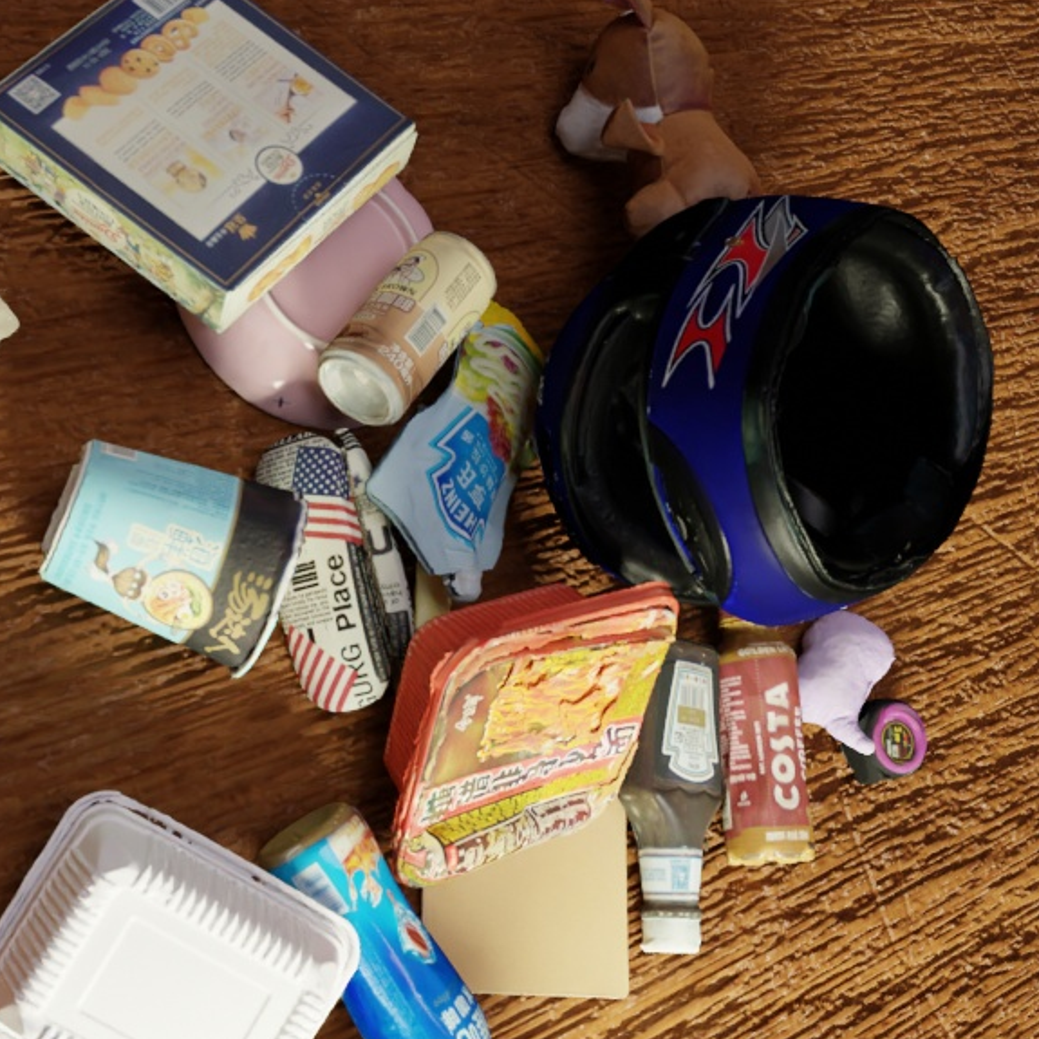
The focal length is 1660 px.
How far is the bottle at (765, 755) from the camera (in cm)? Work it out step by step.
Edges: (751, 622), (767, 864)
Actual span ≈ 15.9 cm
Span in the image = sqrt((767 - 751)^2 + (864 - 622)^2) = 243 px
Distance = focal length * actual span / span in the image = 1660 * 15.9 / 243 = 108.6 cm
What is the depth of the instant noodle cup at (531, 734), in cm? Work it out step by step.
Edges: (667, 588), (404, 881)
Actual span ≈ 22.3 cm
Span in the image = sqrt((667 - 404)^2 + (881 - 588)^2) = 394 px
Distance = focal length * actual span / span in the image = 1660 * 22.3 / 394 = 94.0 cm
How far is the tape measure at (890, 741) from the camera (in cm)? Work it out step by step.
Edges: (841, 746), (928, 745)
Actual span ≈ 6.0 cm
Span in the image = sqrt((928 - 841)^2 + (746 - 745)^2) = 87 px
Distance = focal length * actual span / span in the image = 1660 * 6.0 / 87 = 114.5 cm
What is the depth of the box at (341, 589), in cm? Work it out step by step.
Edges: (314, 433), (361, 709)
Actual span ≈ 16.2 cm
Span in the image = sqrt((361 - 314)^2 + (709 - 433)^2) = 280 px
Distance = focal length * actual span / span in the image = 1660 * 16.2 / 280 = 96.0 cm
